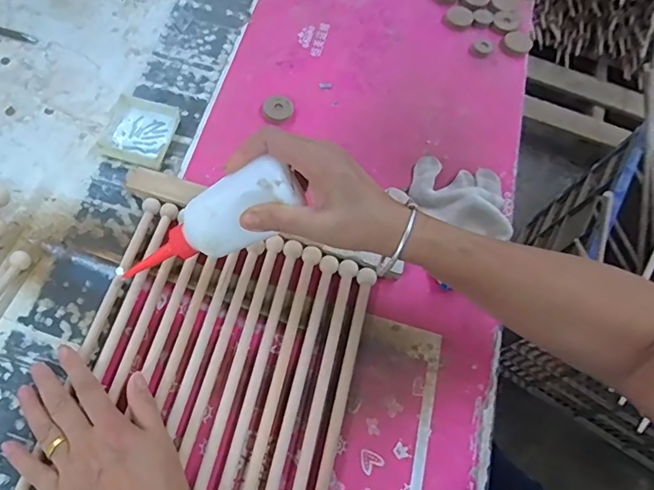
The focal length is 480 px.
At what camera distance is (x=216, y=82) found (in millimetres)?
576

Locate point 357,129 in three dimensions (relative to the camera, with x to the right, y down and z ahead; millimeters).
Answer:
(30, -132, 577)

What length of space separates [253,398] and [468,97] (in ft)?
1.436

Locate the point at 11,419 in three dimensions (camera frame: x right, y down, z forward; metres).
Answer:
(-0.274, 0.153, 0.376)

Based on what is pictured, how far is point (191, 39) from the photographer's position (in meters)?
0.598

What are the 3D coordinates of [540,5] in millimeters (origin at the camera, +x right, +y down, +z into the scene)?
(563, -651, 1465)

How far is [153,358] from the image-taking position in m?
0.423

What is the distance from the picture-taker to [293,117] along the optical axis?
0.567 metres

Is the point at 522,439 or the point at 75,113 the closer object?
the point at 75,113

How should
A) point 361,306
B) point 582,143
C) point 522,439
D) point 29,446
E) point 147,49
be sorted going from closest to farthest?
point 29,446 → point 361,306 → point 147,49 → point 522,439 → point 582,143

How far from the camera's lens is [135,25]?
0.592 m

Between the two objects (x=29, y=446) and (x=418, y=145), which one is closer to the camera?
(x=29, y=446)

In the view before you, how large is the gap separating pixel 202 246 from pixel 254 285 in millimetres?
87

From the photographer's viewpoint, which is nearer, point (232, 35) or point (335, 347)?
point (335, 347)

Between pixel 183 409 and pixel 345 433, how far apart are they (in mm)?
144

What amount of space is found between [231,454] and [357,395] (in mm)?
125

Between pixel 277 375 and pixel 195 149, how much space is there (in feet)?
0.870

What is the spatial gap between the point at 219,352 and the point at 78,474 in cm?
15.4

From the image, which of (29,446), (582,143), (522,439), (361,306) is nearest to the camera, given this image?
(29,446)

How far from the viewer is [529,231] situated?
1337 millimetres

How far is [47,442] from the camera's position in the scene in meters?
0.349

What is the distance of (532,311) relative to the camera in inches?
15.84

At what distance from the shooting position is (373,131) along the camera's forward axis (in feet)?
1.914
